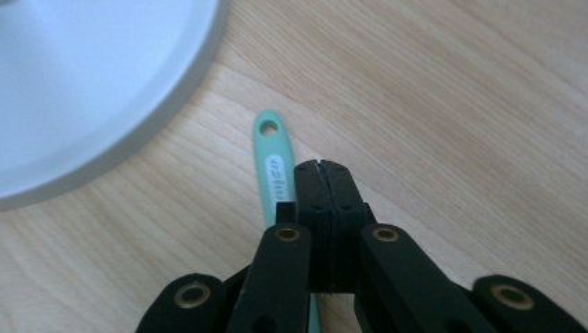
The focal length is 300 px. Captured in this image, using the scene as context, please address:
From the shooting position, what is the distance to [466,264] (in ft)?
0.364

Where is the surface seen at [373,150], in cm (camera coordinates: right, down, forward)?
(3.4, -0.7, 12.4)

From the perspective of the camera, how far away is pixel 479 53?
0.443ft

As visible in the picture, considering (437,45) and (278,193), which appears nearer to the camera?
(278,193)

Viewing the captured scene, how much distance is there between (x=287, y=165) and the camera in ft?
0.364

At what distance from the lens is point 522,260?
0.111 metres

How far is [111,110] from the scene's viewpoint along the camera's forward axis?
0.126 metres

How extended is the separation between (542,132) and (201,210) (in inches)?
5.65

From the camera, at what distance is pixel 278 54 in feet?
0.456

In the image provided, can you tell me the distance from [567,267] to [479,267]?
3.2 cm

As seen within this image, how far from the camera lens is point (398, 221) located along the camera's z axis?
0.381 feet

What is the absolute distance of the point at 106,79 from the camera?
0.131m

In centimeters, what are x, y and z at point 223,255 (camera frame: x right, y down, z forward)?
(-2.6, 3.4, 11.5)

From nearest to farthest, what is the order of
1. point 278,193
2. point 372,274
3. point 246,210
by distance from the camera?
point 372,274, point 278,193, point 246,210

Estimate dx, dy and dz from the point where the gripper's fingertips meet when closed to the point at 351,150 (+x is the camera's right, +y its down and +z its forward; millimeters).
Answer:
(15, -15, 12)

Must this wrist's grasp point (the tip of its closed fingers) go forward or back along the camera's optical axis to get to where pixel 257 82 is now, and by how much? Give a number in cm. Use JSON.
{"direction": "forward", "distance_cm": 2.3}

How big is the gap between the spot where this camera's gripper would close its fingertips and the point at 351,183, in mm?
25

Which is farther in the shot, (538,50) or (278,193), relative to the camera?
(538,50)

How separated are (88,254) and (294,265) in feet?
0.326

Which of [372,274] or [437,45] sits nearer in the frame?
[372,274]

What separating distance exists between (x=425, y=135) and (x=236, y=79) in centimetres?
8.6

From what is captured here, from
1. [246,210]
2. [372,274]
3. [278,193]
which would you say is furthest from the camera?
[246,210]

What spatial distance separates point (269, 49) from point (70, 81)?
3.51 inches

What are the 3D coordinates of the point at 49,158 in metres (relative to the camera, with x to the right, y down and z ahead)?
(-0.099, -0.003, 0.121)

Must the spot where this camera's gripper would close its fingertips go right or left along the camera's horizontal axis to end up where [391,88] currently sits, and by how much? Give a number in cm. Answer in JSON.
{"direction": "right", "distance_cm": 3.5}

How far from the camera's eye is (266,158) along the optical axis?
0.120 m
